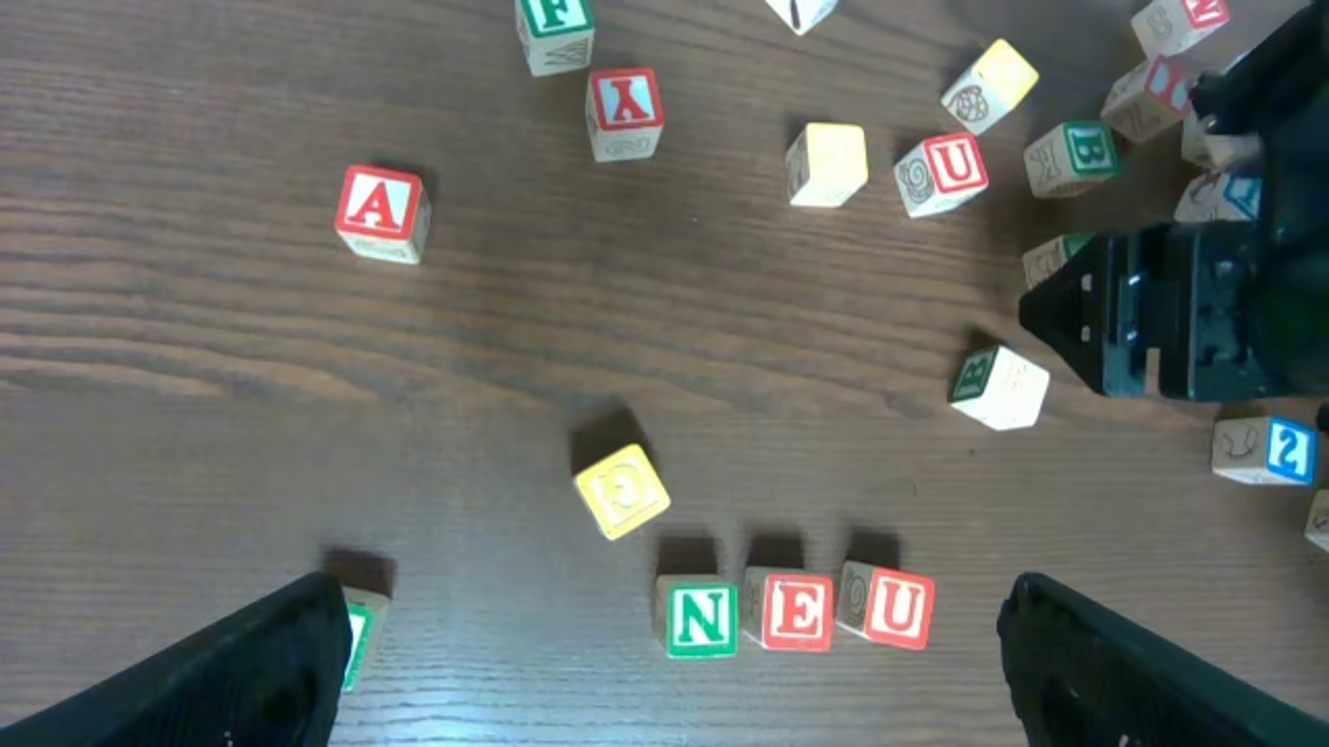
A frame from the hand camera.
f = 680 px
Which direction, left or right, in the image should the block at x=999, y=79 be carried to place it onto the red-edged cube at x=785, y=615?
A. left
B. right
A.
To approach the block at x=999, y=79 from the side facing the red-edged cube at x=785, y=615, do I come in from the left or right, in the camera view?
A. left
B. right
A.
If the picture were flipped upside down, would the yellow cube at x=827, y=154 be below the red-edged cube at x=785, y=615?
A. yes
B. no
A.
